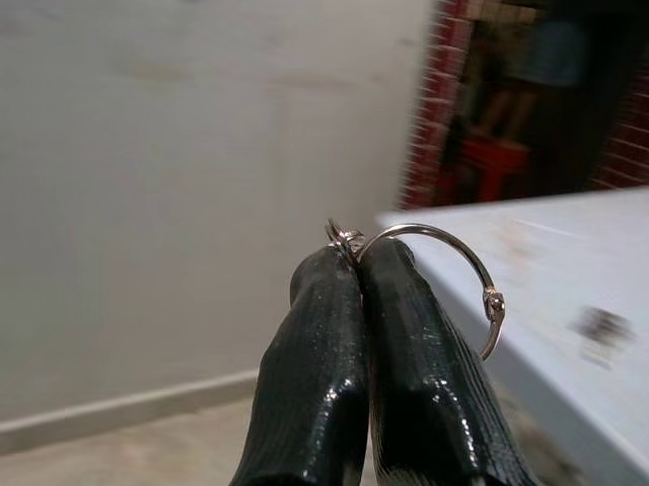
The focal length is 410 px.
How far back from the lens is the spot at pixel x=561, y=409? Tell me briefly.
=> About 0.264 m from the camera.
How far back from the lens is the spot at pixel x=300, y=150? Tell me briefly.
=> About 0.854 m from the camera.
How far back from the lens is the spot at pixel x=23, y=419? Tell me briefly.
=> About 0.884 m from the camera.
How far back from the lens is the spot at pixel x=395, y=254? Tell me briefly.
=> About 0.087 m from the camera.
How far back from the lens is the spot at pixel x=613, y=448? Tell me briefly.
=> About 0.236 m from the camera.
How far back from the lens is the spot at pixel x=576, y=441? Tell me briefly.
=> About 0.253 m from the camera.
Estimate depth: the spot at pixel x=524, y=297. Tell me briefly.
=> 0.359 m from the camera.
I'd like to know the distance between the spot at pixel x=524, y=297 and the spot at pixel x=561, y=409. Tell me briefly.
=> Estimated: 0.115 m.
